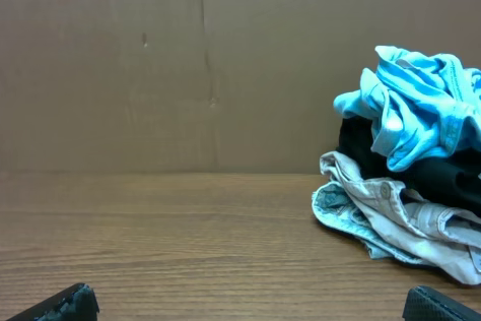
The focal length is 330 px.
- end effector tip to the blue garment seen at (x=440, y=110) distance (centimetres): 30.1
